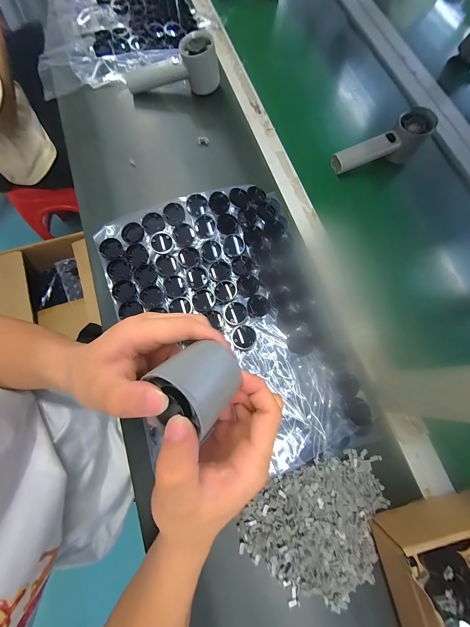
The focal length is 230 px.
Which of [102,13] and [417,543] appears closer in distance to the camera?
[417,543]

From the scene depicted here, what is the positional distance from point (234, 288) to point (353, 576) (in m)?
0.330

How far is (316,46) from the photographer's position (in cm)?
118.9

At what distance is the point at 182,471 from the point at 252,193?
351mm

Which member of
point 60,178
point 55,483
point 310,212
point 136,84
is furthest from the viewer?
point 60,178

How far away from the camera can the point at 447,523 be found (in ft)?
0.713

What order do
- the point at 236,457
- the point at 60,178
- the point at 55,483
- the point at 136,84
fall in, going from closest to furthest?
the point at 236,457 < the point at 55,483 < the point at 136,84 < the point at 60,178

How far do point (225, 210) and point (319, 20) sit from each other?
4.998ft

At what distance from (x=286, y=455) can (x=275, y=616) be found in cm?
15.9

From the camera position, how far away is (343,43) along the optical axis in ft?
3.820

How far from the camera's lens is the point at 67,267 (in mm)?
849

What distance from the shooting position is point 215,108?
419 mm

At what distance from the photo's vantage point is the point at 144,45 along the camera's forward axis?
0.429 m

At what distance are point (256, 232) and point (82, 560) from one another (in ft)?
1.765

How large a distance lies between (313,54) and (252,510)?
1900 mm

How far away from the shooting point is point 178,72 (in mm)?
388

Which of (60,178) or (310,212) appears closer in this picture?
(310,212)

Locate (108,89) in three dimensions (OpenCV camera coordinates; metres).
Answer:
(-0.228, -0.402, 0.416)

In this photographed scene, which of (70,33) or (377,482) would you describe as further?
(70,33)

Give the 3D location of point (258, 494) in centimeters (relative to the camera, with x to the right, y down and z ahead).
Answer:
(2.6, 19.6, 25.1)

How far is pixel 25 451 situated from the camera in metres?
0.260

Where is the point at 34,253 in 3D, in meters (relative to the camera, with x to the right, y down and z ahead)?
(-0.689, -0.206, 0.796)

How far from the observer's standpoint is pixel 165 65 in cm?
38.5
